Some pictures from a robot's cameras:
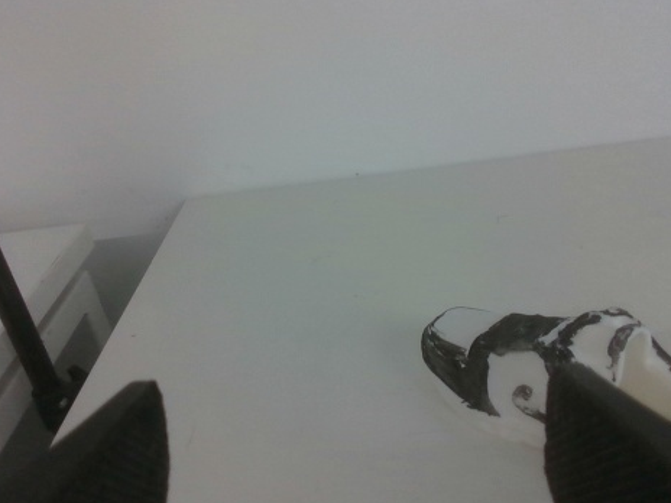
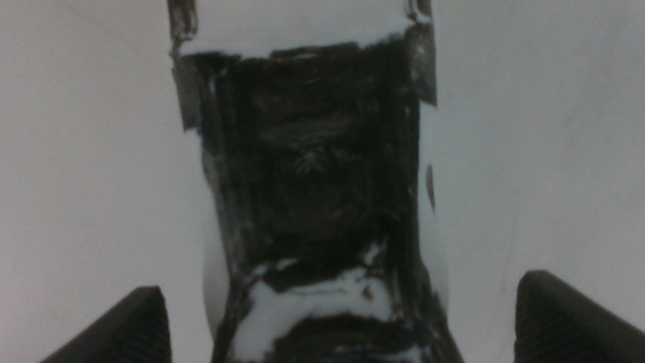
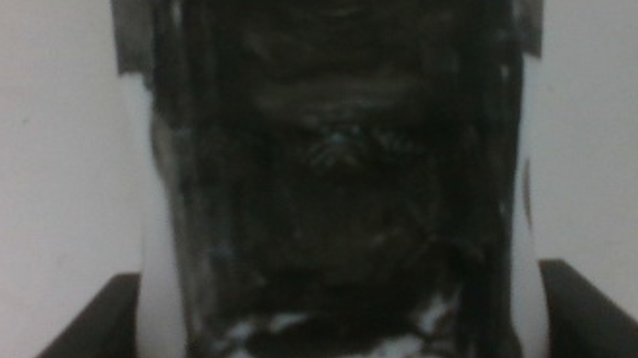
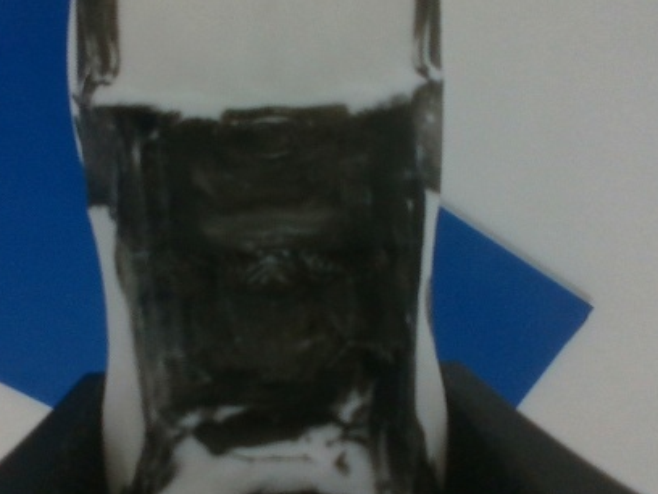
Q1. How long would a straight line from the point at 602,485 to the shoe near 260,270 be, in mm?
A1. 44

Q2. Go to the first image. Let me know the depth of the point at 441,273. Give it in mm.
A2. 459

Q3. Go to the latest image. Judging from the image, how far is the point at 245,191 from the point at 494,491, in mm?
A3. 48

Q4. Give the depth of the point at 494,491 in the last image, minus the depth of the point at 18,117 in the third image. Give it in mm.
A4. -51

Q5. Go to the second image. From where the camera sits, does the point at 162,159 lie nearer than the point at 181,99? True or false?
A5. False

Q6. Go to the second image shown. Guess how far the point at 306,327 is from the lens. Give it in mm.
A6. 84

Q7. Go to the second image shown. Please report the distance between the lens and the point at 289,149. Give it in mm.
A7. 87

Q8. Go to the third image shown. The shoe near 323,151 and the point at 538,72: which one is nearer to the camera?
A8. shoe near 323,151

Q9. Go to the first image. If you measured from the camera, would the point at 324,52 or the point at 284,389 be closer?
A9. point at 284,389

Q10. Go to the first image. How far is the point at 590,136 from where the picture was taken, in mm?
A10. 603

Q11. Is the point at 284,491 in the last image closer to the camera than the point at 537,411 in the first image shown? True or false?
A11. True

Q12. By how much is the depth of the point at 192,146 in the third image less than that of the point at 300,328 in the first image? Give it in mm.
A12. 350

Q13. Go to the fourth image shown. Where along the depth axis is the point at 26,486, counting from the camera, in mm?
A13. 78

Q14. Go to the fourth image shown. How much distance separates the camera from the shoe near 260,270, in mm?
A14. 80

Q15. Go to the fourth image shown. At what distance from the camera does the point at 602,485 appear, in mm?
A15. 83

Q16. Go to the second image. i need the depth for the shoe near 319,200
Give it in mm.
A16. 87

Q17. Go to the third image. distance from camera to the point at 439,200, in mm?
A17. 81

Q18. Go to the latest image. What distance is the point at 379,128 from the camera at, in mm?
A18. 85

